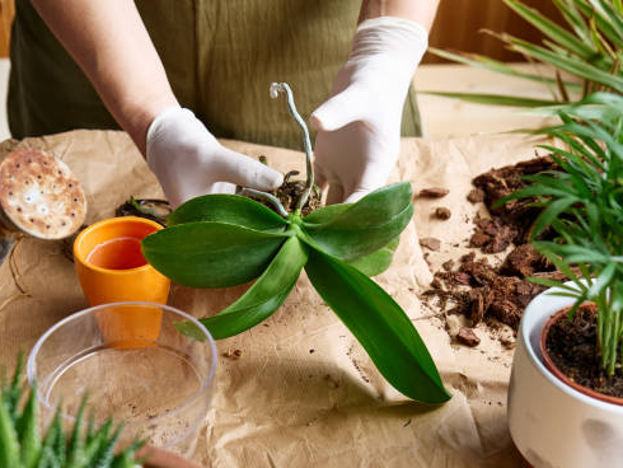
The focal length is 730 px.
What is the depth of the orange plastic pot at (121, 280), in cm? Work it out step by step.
Edge pixels: (121, 216), (121, 348)
Actual size ~ 14.8 cm
Apparent size = 348 - 216 = 132 px
Depth = focal length * actual size / apparent size = 730 * 14.8 / 132 = 81.8 cm
